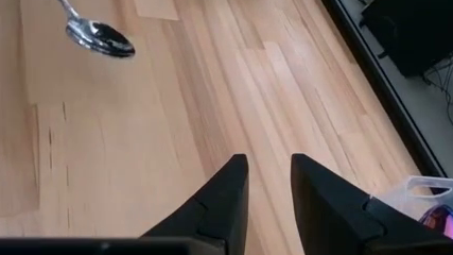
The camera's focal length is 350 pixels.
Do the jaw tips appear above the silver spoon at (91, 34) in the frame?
no
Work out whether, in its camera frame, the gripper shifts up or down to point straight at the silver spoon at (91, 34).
up
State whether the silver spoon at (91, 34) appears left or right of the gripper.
left
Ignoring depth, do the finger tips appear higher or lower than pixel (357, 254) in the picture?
higher
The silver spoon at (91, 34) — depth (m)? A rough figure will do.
0.22
